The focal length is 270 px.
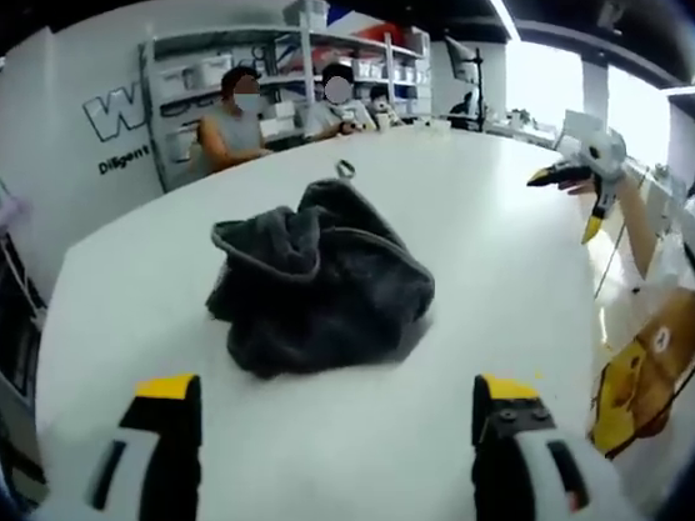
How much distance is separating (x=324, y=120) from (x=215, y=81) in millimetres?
951

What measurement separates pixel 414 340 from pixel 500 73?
238.34 inches

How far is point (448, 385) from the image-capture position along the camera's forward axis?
20.8 centimetres

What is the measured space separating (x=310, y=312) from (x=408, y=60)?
4951 mm

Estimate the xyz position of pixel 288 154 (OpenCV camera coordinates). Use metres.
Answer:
(-0.268, -0.478, 1.101)

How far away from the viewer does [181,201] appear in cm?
71.8

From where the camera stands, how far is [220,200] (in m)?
0.66

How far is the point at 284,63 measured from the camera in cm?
231.8

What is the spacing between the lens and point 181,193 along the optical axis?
806 millimetres

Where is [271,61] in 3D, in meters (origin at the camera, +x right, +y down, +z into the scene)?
(-0.831, -2.176, 2.200)

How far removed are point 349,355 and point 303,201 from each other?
18.1 cm

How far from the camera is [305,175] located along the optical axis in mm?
771

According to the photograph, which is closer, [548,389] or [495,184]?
[548,389]

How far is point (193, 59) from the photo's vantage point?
5.145ft

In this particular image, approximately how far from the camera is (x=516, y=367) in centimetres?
20.7

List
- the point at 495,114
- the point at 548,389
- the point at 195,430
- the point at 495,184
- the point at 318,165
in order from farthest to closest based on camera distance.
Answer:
the point at 495,114, the point at 318,165, the point at 495,184, the point at 548,389, the point at 195,430

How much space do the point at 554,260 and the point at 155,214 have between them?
100.6 cm

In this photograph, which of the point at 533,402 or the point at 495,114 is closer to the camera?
the point at 533,402

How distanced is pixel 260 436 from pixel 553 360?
0.969ft

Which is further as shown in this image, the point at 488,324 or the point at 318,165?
the point at 318,165

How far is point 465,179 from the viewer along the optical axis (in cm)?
67.6

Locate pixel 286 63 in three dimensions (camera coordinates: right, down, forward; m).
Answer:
(-0.694, -2.253, 2.336)

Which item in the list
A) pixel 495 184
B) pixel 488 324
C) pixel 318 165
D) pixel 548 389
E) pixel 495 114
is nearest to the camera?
pixel 548 389
